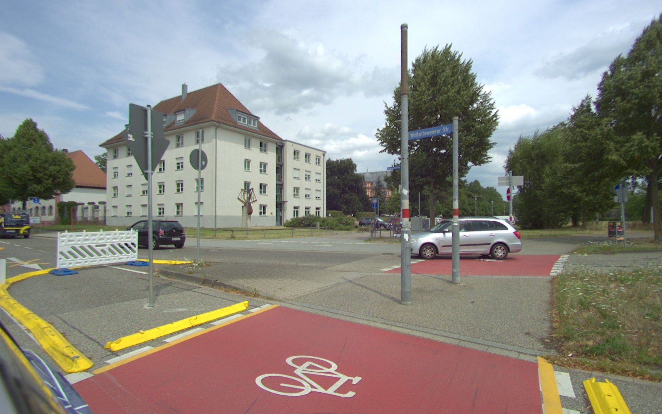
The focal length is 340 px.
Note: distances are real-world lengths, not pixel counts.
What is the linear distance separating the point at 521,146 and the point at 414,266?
3341cm

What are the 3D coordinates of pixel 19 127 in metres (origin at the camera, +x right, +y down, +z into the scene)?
(-31.06, -7.76, 34.88)

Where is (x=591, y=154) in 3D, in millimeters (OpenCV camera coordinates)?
(14937, -2826, 19316)

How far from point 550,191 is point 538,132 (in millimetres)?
7333

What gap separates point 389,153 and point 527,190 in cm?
2248

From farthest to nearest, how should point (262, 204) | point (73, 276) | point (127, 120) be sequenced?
point (262, 204), point (73, 276), point (127, 120)

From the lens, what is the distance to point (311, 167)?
5440 centimetres

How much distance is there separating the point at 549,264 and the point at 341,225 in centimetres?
3003

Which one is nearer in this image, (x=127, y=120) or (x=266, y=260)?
(x=127, y=120)

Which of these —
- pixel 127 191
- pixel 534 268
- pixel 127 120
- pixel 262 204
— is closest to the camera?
pixel 127 120

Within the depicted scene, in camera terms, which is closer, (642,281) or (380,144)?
(642,281)

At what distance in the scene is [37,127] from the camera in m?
35.5

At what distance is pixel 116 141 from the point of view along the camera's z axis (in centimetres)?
4912

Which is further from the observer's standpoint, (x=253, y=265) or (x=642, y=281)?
(x=253, y=265)

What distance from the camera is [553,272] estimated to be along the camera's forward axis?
29.6 feet

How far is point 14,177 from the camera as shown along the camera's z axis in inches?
1291

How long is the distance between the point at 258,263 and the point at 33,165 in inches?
1353

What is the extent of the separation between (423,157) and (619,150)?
989 cm

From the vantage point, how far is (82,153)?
67034 mm

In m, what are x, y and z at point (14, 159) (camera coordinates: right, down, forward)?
(-29.61, -4.32, 32.78)

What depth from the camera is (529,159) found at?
35.6 meters

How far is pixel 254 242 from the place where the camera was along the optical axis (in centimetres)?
2224

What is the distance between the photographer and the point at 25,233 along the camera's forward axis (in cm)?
2670
